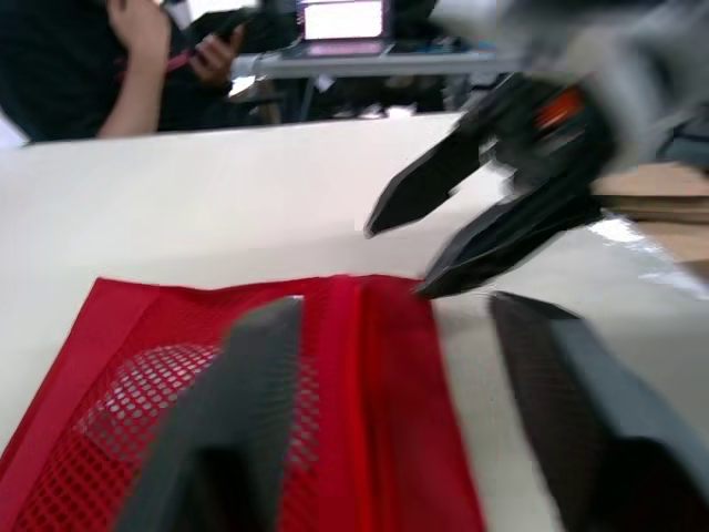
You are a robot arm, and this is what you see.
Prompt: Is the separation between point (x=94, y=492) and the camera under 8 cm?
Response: no

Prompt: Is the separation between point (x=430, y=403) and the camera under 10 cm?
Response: no

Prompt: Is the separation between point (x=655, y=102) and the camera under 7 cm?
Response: no

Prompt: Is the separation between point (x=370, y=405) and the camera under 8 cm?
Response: no

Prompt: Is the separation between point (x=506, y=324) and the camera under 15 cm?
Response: yes

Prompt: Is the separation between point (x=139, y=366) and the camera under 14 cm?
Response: no

